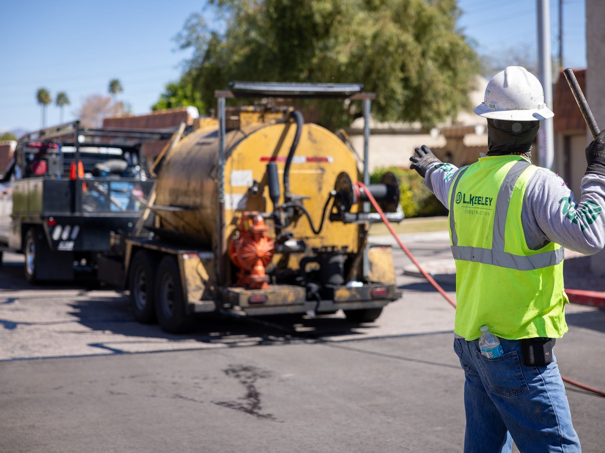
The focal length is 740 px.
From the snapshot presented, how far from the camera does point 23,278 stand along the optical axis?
546 inches

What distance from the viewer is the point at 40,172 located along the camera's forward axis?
13.7 m

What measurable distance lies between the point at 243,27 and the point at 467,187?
72.9 feet

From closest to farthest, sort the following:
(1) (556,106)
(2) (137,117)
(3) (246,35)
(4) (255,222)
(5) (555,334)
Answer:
1. (5) (555,334)
2. (4) (255,222)
3. (1) (556,106)
4. (3) (246,35)
5. (2) (137,117)

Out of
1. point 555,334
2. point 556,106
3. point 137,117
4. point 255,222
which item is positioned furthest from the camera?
point 137,117

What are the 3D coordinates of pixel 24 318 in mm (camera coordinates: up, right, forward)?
(-1188, -3569, 9492)

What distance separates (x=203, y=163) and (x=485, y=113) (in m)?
6.11

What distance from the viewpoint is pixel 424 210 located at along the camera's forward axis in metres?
27.3

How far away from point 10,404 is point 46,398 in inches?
10.9

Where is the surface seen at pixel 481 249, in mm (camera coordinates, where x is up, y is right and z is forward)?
(-92, 716, 2937)

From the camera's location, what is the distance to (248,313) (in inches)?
309

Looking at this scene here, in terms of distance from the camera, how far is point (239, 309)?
866 centimetres

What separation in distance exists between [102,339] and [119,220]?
164 inches

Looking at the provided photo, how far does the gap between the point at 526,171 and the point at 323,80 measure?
824 inches

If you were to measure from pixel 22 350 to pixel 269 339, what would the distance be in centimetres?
262

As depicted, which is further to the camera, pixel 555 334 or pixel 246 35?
pixel 246 35

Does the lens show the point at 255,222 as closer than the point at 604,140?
No

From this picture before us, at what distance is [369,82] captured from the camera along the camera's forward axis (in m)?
22.9

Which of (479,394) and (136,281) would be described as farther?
(136,281)

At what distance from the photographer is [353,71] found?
2272cm

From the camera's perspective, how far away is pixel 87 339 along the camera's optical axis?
8.26m

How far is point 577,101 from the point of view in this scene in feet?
10.4

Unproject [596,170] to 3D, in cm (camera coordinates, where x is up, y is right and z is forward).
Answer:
(21, 110, 275)
